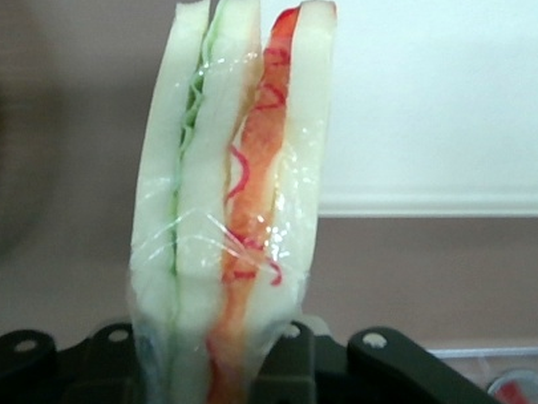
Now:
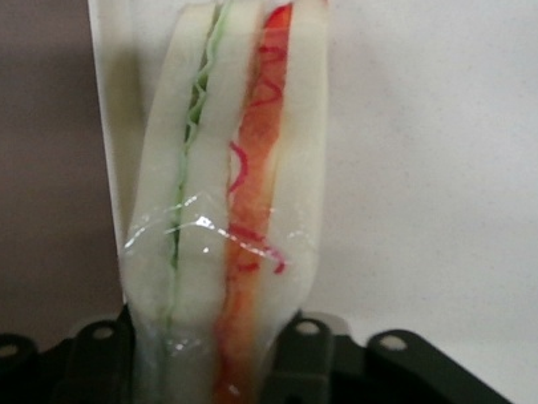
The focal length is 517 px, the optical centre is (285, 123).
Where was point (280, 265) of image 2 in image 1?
moved
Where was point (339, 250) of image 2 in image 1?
[364, 82]
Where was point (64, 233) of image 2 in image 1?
hidden
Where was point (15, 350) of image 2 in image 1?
on the gripper
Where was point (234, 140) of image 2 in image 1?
moved
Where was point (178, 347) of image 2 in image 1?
moved
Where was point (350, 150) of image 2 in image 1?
[372, 23]
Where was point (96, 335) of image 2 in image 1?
on the gripper
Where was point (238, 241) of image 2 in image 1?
moved
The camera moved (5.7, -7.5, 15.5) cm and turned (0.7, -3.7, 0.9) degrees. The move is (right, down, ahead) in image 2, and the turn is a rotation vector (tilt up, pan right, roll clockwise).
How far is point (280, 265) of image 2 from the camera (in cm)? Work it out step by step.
Match in image 1: it moved, so can't triangulate
Depth: about 12.1 cm
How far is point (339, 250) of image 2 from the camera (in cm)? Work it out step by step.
Match in image 1: (364, 82)
Lens distortion: small
Corrected for the turn = (364, 82) rotated by (-0.7, 3.7, -0.9) degrees = (398, 86)
Shift in y = 86 - 250 = -164 px
Pixels from centre = 86 - 123 = -37 px
Depth = (focal length * move down - pixels from centre * move ahead) / shift = (517 * (-7.5) - (-37) * 15.5) / (-164) = (-3877.5 - (-573.5)) / (-164) = -3304 / (-164) = 20.1 cm
